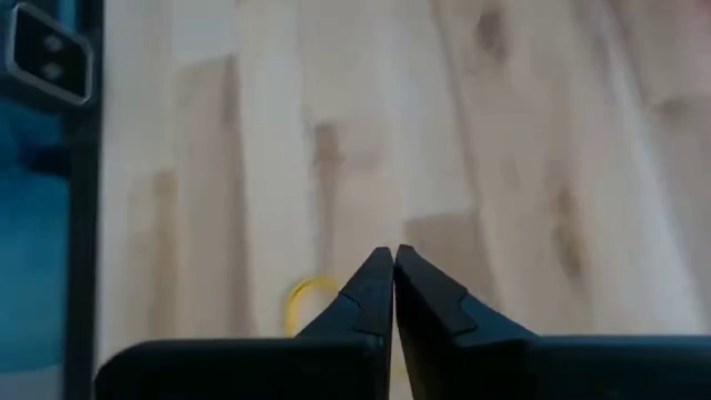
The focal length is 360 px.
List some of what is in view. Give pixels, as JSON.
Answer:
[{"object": "yellow band", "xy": [301, 300]}]

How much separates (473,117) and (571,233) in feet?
0.261

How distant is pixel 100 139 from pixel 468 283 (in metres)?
0.241

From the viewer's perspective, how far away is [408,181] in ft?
0.652

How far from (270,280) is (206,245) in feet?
0.146

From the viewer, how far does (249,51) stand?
22.7cm

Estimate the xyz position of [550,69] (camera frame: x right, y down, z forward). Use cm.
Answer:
(10.4, -7.3, 20.0)

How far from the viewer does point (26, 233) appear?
22.0 centimetres

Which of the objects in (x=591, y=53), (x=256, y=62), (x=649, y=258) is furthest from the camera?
(x=256, y=62)

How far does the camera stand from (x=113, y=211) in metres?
0.219

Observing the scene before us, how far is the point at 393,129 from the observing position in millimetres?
205

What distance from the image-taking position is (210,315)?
0.199 metres

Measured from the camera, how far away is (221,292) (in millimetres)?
201

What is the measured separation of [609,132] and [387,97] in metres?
0.121

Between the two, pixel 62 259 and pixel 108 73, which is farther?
pixel 108 73

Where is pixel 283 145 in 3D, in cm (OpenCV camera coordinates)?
(-4.7, -3.3, 21.2)

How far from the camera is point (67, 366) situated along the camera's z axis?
20.2 centimetres

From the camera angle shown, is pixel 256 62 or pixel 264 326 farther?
pixel 256 62
